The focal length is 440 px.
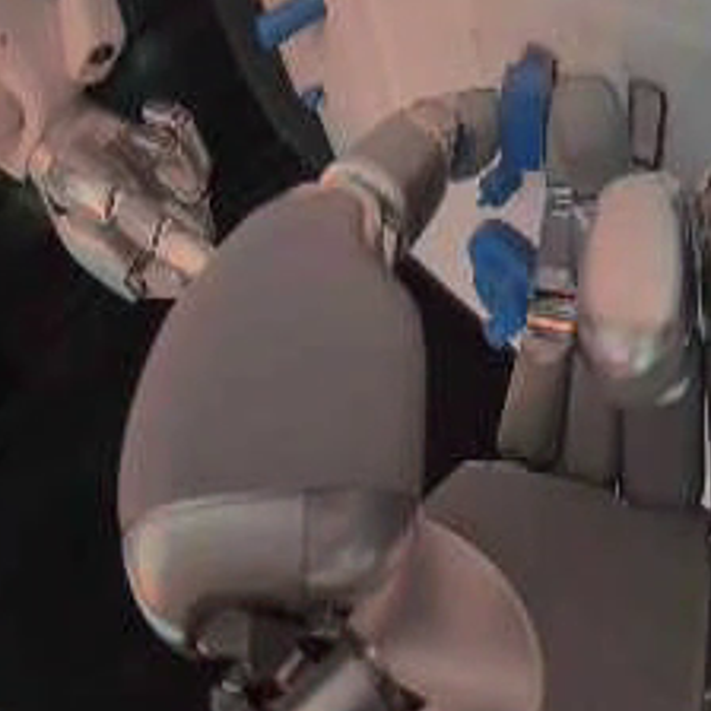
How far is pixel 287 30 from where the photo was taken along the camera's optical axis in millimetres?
194

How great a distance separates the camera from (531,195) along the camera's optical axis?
6.88 inches

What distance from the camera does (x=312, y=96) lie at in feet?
0.88

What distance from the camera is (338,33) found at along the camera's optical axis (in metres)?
0.21

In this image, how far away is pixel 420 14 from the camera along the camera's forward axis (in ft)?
0.49

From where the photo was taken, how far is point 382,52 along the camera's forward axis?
0.19m

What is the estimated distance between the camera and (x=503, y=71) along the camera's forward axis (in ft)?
0.42

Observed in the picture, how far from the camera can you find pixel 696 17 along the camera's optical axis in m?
0.06

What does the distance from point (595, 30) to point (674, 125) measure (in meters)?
0.03

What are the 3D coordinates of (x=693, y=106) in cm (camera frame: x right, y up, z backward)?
(8.1, 4.6, -7.6)

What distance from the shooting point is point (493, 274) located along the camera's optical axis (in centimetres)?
21.0

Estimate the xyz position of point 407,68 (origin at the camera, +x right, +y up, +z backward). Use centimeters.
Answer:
(2.0, 10.2, -17.7)

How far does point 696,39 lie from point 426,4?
0.10m

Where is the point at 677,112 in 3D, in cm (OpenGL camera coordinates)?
(7.9, 4.7, -8.0)
